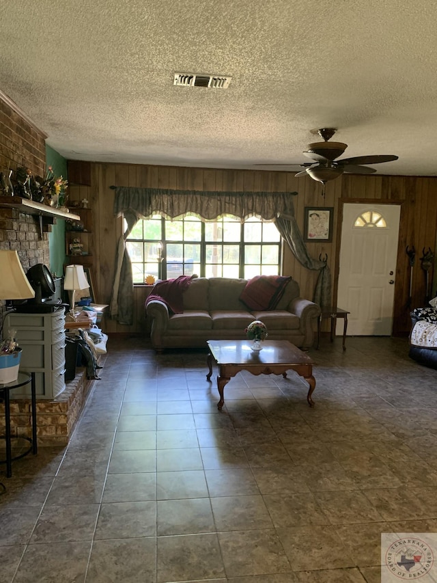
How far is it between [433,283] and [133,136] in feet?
16.7

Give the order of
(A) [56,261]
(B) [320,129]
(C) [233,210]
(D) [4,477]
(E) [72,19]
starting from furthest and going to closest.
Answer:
(C) [233,210], (A) [56,261], (B) [320,129], (D) [4,477], (E) [72,19]

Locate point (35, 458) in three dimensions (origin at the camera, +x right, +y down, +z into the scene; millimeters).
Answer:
(-1218, 1115, 2840)

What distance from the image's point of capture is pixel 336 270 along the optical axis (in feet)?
21.5

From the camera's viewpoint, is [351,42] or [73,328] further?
[73,328]

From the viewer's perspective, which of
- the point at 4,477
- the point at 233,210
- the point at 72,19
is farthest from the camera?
the point at 233,210

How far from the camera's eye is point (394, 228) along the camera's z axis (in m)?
6.54

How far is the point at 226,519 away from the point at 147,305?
337cm

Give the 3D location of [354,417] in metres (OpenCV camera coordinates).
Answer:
(1.14, 1.06, 3.58)

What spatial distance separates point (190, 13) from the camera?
193cm

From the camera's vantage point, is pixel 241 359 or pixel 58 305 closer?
pixel 58 305

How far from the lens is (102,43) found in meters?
2.26

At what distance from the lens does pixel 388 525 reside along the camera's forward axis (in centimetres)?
224

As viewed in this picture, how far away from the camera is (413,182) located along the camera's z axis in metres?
6.49

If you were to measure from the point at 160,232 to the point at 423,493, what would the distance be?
4.79 metres

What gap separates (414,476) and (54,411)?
2453 mm

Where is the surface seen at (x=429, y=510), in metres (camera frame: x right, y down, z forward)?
(1.18, 1.22, 2.38)

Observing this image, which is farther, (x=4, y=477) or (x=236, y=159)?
(x=236, y=159)

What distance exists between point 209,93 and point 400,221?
14.9 ft

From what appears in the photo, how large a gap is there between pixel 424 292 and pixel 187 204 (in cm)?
394

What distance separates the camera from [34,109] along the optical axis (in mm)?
3469

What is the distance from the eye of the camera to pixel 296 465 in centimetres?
283

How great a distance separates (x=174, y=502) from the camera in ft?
7.89
